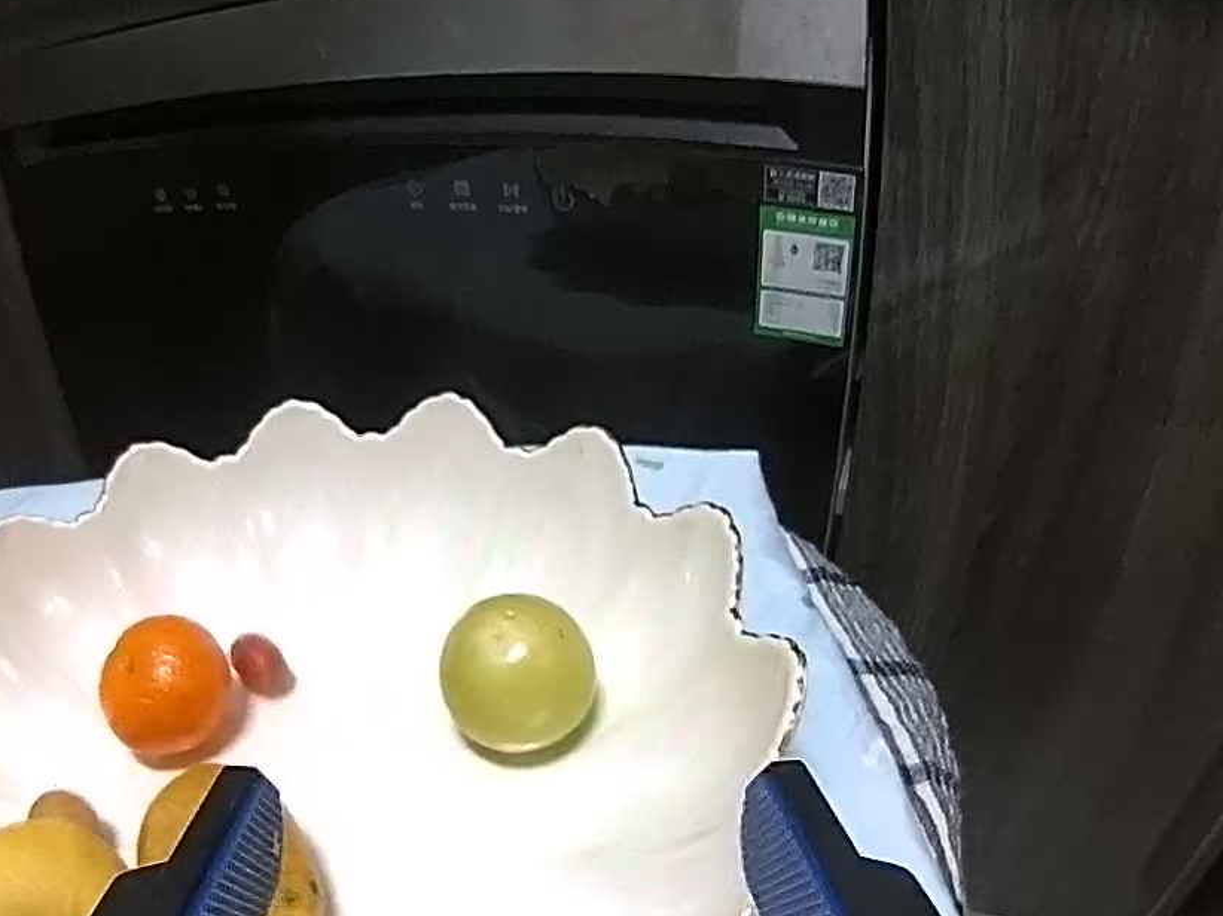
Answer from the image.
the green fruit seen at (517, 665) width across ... 4.6 cm
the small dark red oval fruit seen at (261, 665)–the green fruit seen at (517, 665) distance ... 9.9 cm
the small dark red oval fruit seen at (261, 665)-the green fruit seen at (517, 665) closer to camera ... the green fruit
